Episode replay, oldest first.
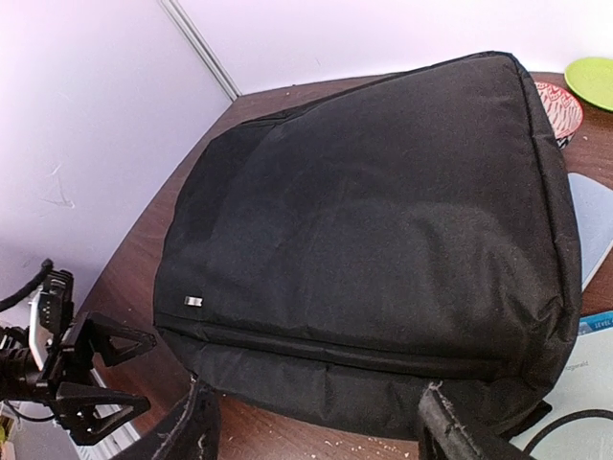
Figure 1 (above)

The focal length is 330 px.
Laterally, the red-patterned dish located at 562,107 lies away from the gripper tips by 29.3 centimeters to the right.
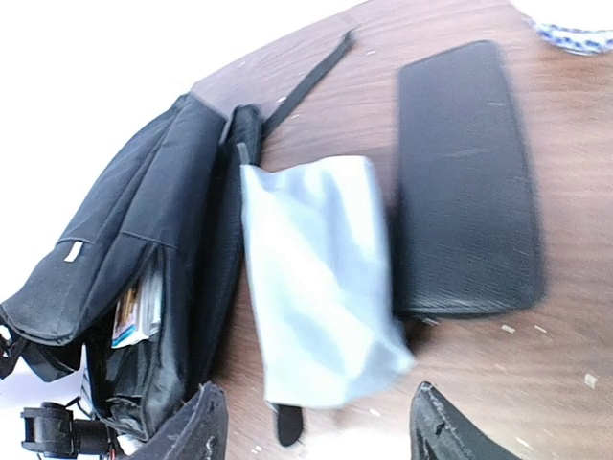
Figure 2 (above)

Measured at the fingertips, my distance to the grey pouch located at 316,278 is 10.4 centimeters.
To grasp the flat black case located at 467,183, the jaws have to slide right.
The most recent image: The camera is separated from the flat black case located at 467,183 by 19.2 centimeters.
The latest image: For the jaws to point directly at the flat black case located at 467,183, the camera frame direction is up.
